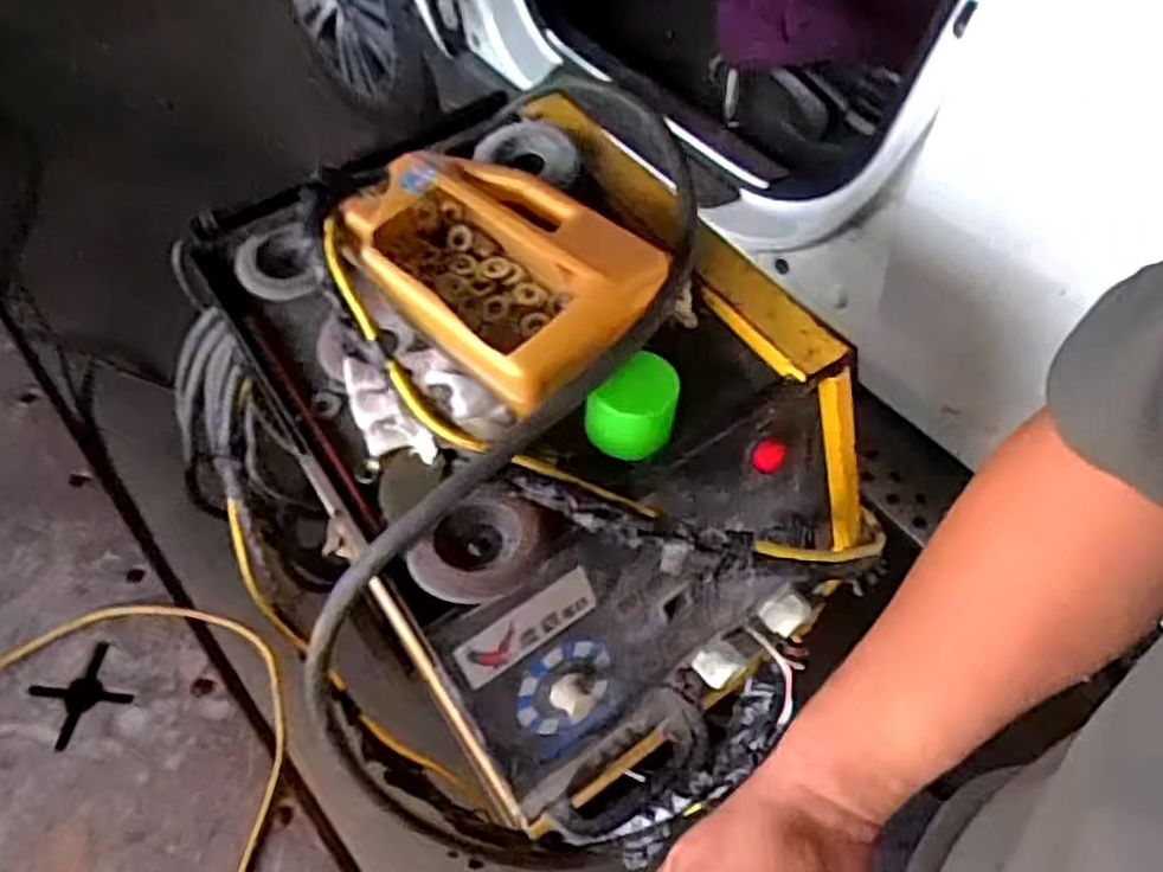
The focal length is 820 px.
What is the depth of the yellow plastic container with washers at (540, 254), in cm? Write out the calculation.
Edge pixels: (392, 163), (607, 348)
Physical span ~ 22.0 cm
Span in the image = sqrt((607 - 392)**2 + (348 - 163)**2) = 284 px
Distance = focal length * physical span / span in the image = 820 * 22.0 / 284 = 63.5 cm
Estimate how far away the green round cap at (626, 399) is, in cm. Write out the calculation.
Edge pixels: (636, 352), (635, 462)
Physical span ~ 8.0 cm
Span in the image = sqrt((636 - 635)**2 + (462 - 352)**2) = 110 px
Distance = focal length * physical span / span in the image = 820 * 8.0 / 110 = 59.6 cm
